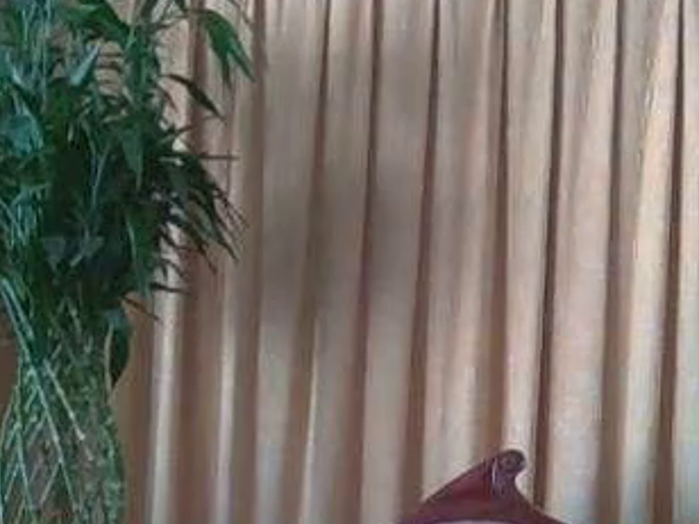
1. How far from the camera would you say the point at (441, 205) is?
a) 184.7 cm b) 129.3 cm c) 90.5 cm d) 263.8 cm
d
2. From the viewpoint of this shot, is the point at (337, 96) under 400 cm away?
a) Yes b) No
a
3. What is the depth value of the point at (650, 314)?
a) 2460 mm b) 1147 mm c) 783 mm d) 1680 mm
a
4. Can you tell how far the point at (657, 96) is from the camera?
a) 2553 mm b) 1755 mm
a
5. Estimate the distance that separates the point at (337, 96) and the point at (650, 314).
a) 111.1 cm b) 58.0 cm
a
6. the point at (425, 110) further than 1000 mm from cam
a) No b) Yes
b
